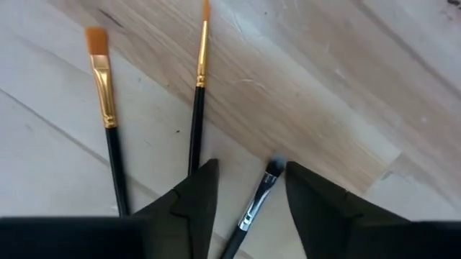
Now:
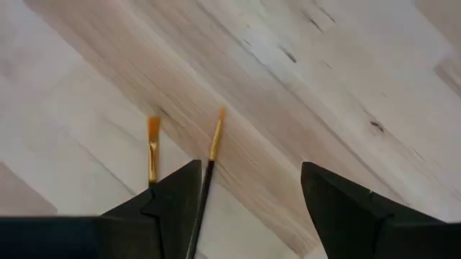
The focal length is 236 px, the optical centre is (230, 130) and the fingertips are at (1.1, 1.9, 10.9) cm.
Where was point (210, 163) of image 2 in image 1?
[198, 96]
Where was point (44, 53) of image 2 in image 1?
out of view
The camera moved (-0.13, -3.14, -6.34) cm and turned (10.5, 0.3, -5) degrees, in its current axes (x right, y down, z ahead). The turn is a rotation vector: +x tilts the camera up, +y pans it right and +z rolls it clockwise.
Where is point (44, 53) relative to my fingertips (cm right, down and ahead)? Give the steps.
Same point in image 1: out of view, so can't triangulate
Estimated depth: about 15.7 cm
Right of the camera = (x - centre x) * depth / focal length = (44 - 230) * 15.7 / 236 = -12.4 cm
Down from the camera = (y - centre y) * depth / focal length = (53 - 130) * 15.7 / 236 = -5.1 cm
From the fingertips = (right, down, depth) - fingertips = (-12.4, -5.1, 15.7) - (1.1, 1.9, 10.9) = (-13.5, -7.0, 4.8) cm
Between the fingers? no
